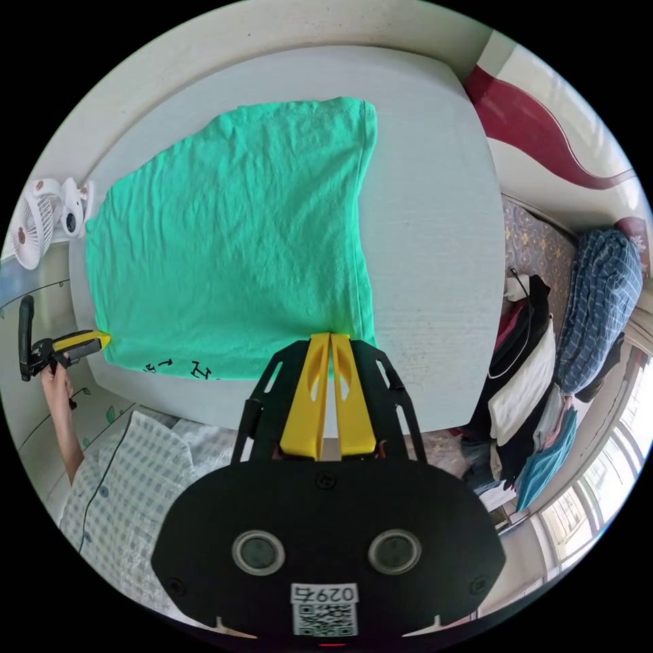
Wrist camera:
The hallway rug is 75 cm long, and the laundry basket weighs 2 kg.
### Which of the point at <460, 269> or the point at <272, 420> is the shorter distance from the camera? Use a full sentence.
Of the point at <460, 269> and the point at <272, 420>, the lower depth value goes to the point at <272, 420>.

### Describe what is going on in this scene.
A green piece of clothing is spread out on a pale table, with a gripper with yellow fingers at its near edge. A person on the left holds another yellow-tipped gripper at the cloth's corner. A small white fan stands on the left, and clothes are piled up on the right.

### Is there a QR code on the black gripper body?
Yes, there is.

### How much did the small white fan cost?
Can't tell from the photo.

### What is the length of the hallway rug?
The hallway rug is 75 cm long.

